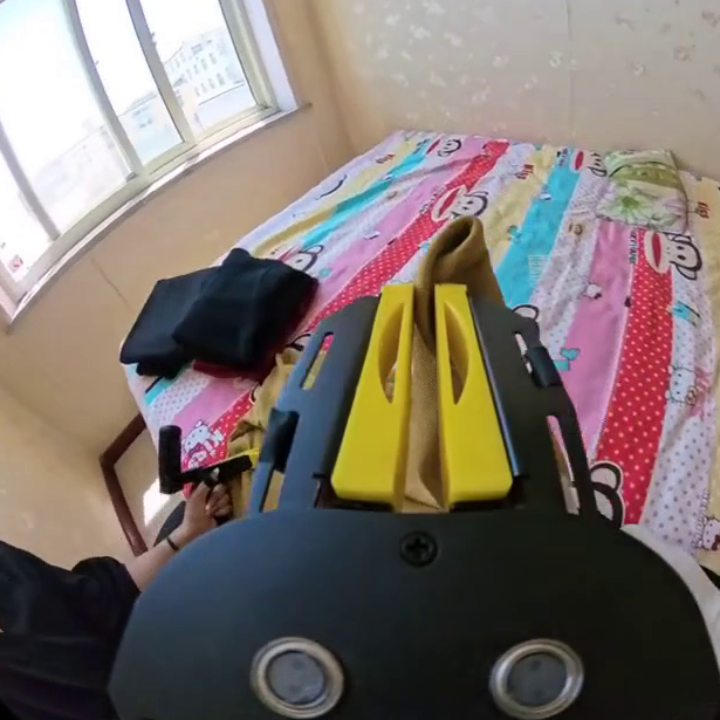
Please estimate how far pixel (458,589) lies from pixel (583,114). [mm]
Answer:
Somewhere around 1539mm.
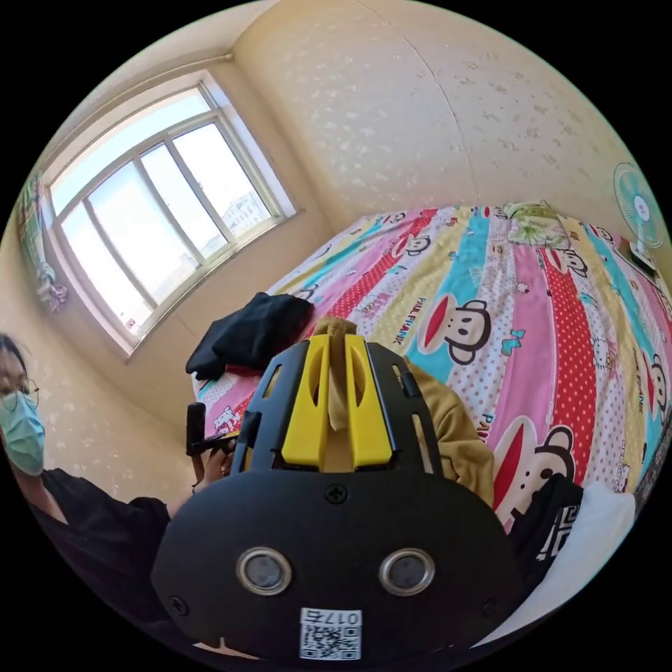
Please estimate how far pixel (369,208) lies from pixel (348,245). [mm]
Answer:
Somewhere around 641mm.
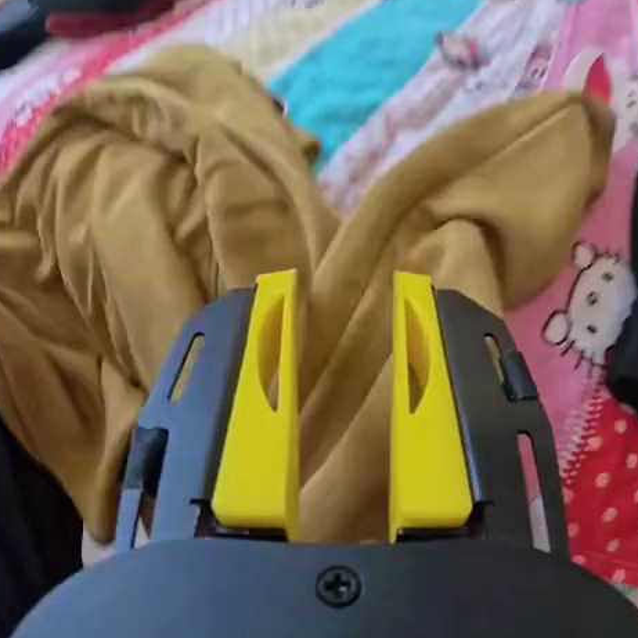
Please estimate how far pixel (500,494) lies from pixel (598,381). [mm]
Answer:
Somewhere around 181mm.
